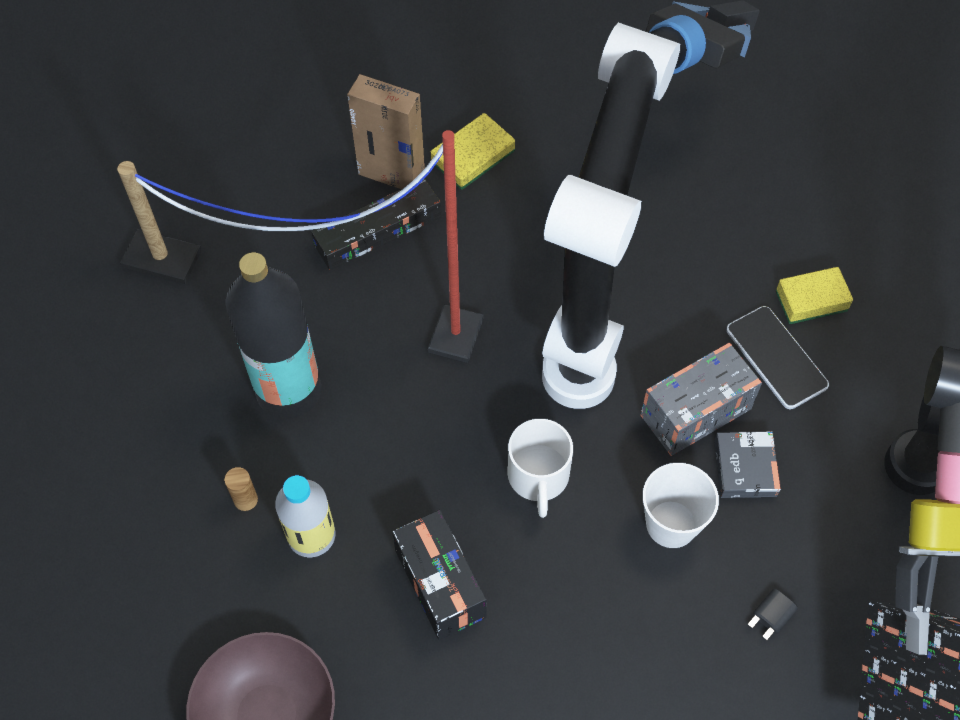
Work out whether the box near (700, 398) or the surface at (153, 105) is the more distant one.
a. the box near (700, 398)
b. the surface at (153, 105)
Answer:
b. the surface at (153, 105)
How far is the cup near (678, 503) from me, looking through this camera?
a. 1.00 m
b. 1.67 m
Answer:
b. 1.67 m
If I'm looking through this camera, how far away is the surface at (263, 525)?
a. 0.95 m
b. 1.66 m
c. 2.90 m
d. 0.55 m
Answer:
b. 1.66 m
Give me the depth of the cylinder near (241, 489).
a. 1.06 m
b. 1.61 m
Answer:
b. 1.61 m
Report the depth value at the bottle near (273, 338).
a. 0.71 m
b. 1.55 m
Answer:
b. 1.55 m
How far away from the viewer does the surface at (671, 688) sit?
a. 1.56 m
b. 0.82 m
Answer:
a. 1.56 m
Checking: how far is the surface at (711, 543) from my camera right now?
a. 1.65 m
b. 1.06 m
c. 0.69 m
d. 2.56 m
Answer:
a. 1.65 m
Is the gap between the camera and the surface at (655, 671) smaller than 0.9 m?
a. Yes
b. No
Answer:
b. No
